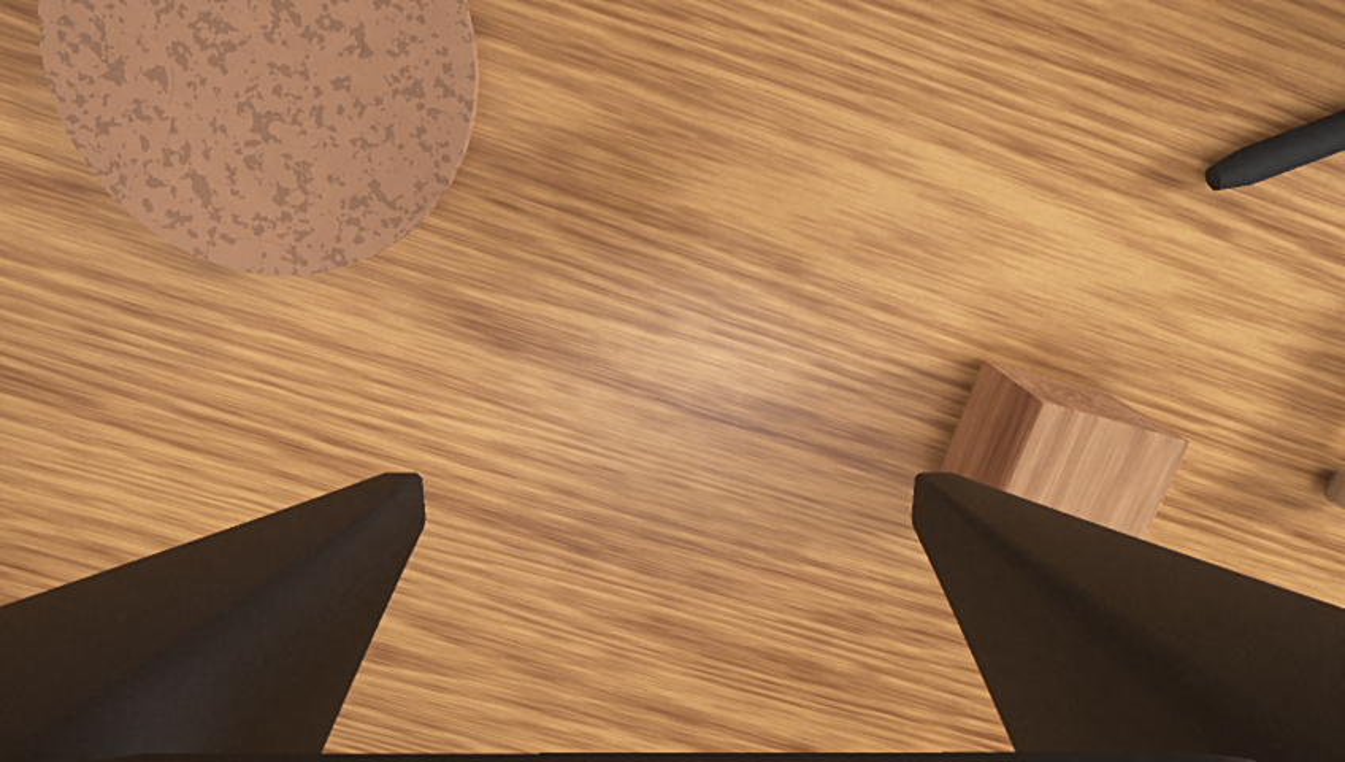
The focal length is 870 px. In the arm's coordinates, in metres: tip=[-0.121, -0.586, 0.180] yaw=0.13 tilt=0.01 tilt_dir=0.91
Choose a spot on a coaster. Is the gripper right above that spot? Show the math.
Coaster: at (267, 119)
Spot straight below the gripper: (665, 349)
Error right in the image ≈ -0.082 m
Error up in the image ≈ 0.049 m
Image right, in the arm's axes = (cos(yaw), sin(yaw)) = (cos(0.13), sin(0.13)) = (0.992, 0.130)
Image up, in the arm's axes = (-sin(yaw), cos(yaw)) = (-0.130, 0.992)
Move = error right · image right + error up · image up = -0.082 · (0.992, 0.130) + 0.049 · (-0.130, 0.992) = (-0.088, 0.038) m
Goal = tip + move = (-0.121, -0.586) + (-0.088, 0.038) = (-0.209, -0.548) m
Distance to move = √((-0.088)² + 0.038²) = 0.096 m
Lined up (within 0.02 m)? 0.096 ≥ 0.02, so no
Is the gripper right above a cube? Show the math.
Cube: at (1065, 448)
Spot straight below the gripper: (665, 349)
Error right in the image ≈ 0.079 m
Error up in the image ≈ -0.012 m
Image right, in the arm's axes = (cos(yaw), sin(yaw)) = (cos(0.13), sin(0.13)) = (0.992, 0.130)
Image up, in the arm's axes = (-sin(yaw), cos(yaw)) = (-0.130, 0.992)
Move = error right · image right + error up · image up = 0.079 · (0.992, 0.130) + (-0.012) · (-0.130, 0.992) = (0.080, -0.002) m
Goal = tip + move = (-0.121, -0.586) + (0.080, -0.002) = (-0.041, -0.588) m
Distance to move = √(0.080² + (-0.002)²) = 0.080 m
Lined up (within 0.02 m)? 0.080 ≥ 0.02, so no
